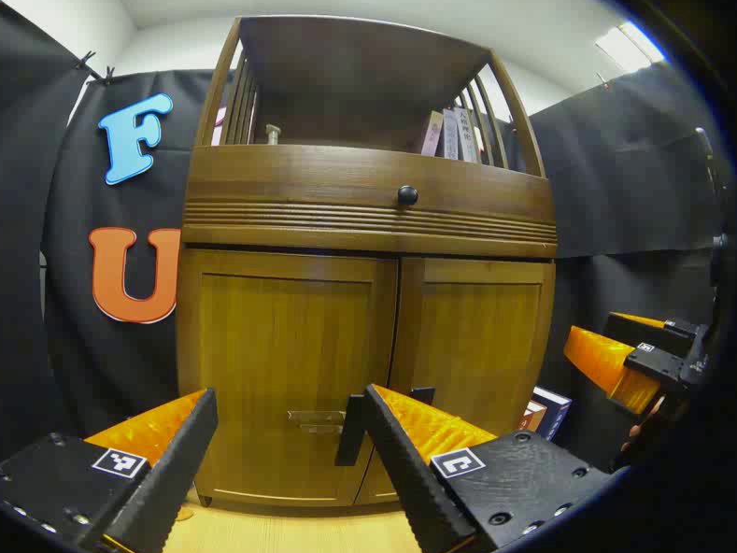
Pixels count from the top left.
Query: I want to know how far the surface at column 233, row 201 is from the camera. Use centimeters. No need to be exact. Use a full sentence.
Result: The surface at column 233, row 201 sits 30 centimetres from the camera.
Query: Work out how far the surface at column 304, row 369 is from the camera's viewpoint. Use centimeters. No need to be exact. Use a full sentence.
Result: The estimated depth of the surface at column 304, row 369 from the camera is 34 centimetres.
Query: How far is the surface at column 256, row 372 from where the picture was taken in centimeters? No need to be exact. Use a full sentence.
Result: The distance between the camera and the surface at column 256, row 372 comes out to 32 centimetres.
Query: I want the one farther from the camera, the surface at column 209, row 292 or the surface at column 85, row 412. Use a full sentence.
Result: Of the surface at column 209, row 292 and the surface at column 85, row 412, the one sitting further away is the surface at column 85, row 412.
Query: Give me the range from the camera to the surface at column 164, row 314. Use centimeters. No need to be exact. Use a full sentence.
Result: In this image, the depth of the surface at column 164, row 314 is roughly 64 centimetres.
